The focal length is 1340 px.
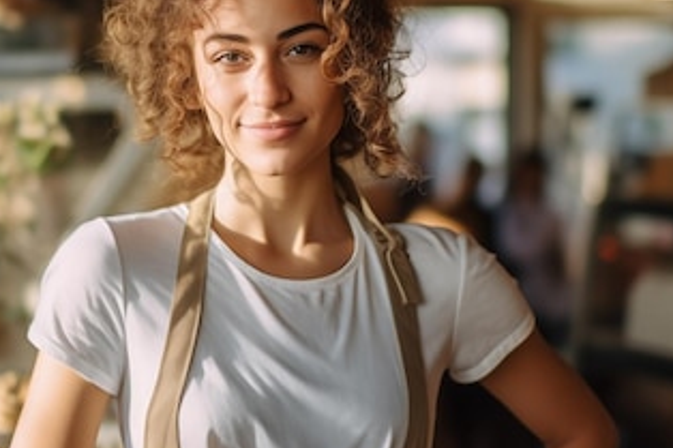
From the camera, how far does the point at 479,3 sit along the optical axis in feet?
27.6

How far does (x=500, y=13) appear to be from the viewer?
8.57 meters

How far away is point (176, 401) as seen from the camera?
154 cm

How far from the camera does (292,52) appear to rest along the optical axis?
160 cm

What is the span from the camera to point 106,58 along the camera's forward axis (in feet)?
6.28

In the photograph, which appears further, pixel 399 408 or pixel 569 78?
pixel 569 78

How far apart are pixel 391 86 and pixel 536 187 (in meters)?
5.43

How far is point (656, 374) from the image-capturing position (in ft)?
13.3

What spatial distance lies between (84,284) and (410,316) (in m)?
0.41

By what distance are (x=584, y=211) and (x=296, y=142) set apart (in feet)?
23.6

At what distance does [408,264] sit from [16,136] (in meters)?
1.52

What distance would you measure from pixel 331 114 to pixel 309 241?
0.17 meters

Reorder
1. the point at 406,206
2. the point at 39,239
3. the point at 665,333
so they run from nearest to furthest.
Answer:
the point at 39,239 < the point at 665,333 < the point at 406,206

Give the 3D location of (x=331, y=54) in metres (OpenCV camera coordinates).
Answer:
(-0.01, -0.20, 1.59)

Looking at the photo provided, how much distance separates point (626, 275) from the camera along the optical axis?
4.45 m

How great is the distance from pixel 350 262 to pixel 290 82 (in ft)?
0.82

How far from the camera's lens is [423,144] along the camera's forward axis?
24.5ft

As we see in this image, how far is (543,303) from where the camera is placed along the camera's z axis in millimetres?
7000

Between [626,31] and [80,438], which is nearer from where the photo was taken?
[80,438]

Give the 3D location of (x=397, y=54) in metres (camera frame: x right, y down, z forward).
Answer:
(0.08, -0.22, 1.75)

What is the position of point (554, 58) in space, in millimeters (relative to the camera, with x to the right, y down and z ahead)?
(1383, -1051, 8643)

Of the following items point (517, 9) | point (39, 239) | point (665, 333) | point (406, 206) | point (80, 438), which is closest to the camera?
point (80, 438)

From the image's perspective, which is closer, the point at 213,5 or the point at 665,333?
the point at 213,5
